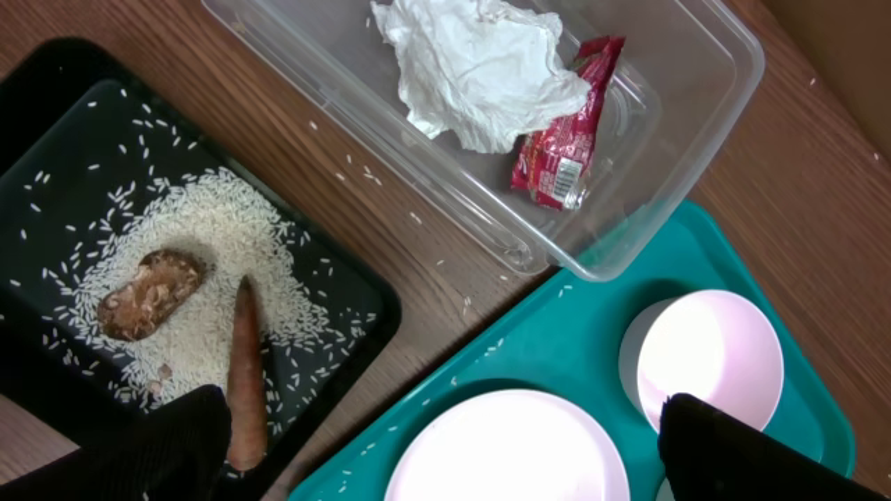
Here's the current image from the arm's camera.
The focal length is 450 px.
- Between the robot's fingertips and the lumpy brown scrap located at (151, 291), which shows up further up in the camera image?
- The lumpy brown scrap located at (151, 291).
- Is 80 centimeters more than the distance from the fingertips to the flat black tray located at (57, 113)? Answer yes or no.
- Yes.
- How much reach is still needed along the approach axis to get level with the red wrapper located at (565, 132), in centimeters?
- ~26.5 centimeters.
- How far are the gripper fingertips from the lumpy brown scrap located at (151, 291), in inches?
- ~10.3 inches.
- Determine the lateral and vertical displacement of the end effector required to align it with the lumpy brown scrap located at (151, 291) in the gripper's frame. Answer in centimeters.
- 18.4 centimeters to the left; 7.3 centimeters down.
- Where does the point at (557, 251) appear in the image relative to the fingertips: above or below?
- Above.
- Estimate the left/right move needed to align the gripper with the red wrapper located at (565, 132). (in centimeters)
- 8.7 centimeters to the right.
